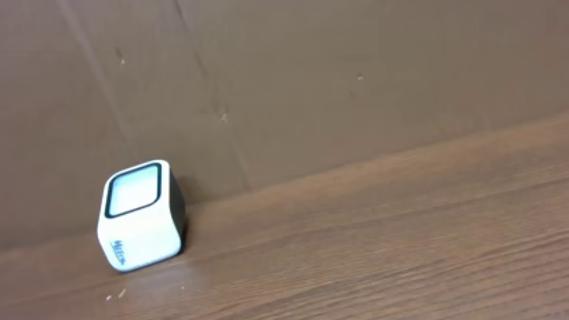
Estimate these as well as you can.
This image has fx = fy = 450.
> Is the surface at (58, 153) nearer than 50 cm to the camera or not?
no
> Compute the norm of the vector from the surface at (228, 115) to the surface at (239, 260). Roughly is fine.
about 22 cm
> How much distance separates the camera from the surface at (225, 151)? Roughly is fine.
about 65 cm
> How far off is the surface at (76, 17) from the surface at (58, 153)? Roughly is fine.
about 20 cm
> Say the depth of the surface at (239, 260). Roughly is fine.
about 50 cm
